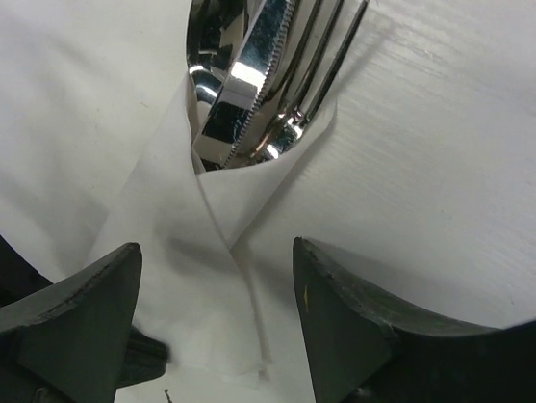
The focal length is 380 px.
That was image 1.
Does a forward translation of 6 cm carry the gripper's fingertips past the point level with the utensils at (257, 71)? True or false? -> true
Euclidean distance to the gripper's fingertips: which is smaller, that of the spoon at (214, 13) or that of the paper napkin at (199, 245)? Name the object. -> the paper napkin
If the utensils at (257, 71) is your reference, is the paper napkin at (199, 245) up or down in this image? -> down
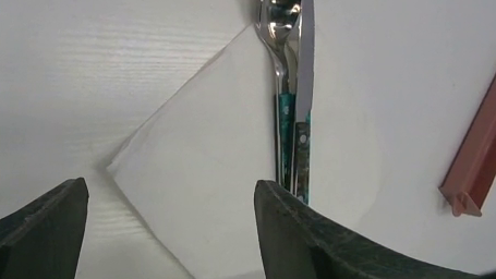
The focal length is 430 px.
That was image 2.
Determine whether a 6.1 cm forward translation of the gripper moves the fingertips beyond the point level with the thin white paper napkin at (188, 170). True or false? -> false
